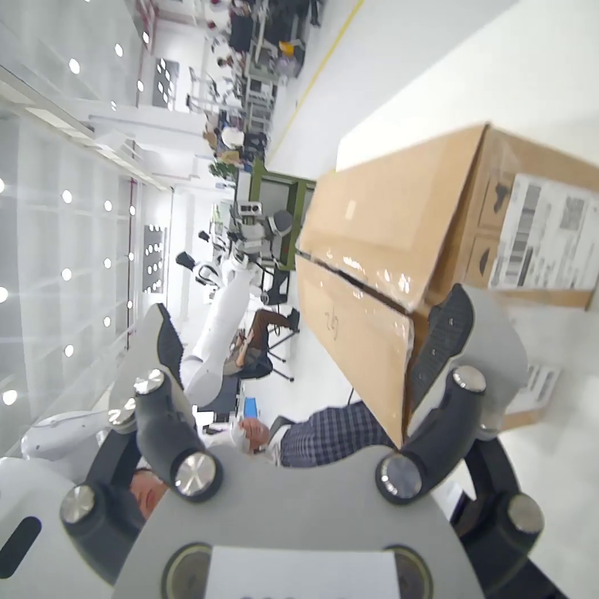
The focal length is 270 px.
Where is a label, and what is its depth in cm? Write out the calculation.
Location: (558, 239)
Opposite edges: (542, 290), (568, 185)
Span in the image = √((568 − 542)² + (290 − 185)²) = 108 px
Physical span ≈ 7.5 cm
Depth = focal length × physical span / span in the image = 270 × 7.5 / 108 = 18.8 cm
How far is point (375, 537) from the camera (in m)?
0.048
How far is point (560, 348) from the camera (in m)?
0.221
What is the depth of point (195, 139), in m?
5.138
